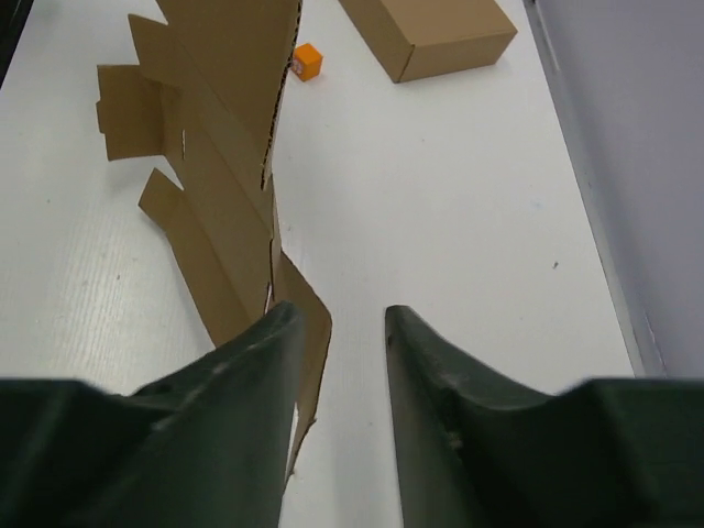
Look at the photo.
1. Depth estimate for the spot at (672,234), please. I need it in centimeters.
50.4
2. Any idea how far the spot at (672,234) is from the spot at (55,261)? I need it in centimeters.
65.9
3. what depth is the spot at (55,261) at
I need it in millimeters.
388
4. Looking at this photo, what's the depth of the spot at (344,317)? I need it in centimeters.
43.2
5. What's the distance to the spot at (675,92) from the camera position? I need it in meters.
0.510
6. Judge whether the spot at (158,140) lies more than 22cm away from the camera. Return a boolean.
true
